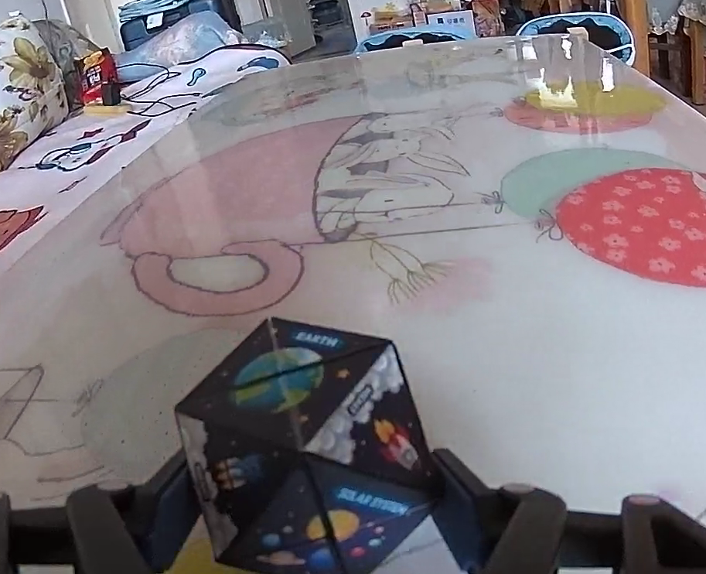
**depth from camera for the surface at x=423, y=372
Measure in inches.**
7.7 in

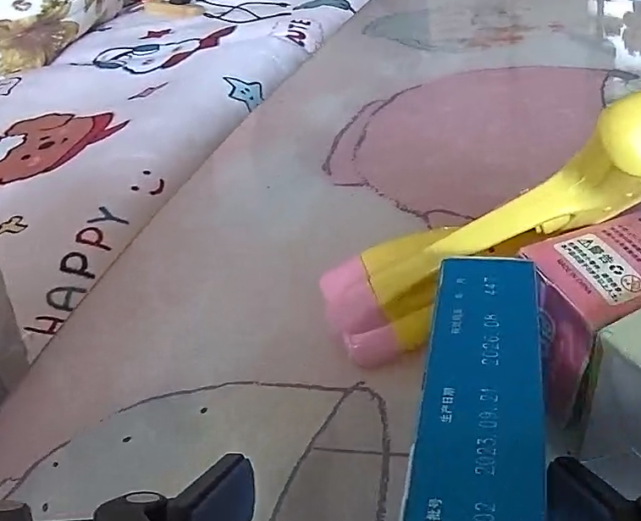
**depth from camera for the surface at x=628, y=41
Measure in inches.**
17.5 in

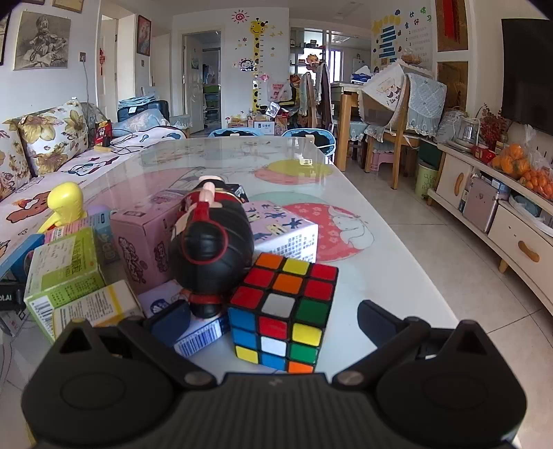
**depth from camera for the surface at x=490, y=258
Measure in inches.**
36.6 in

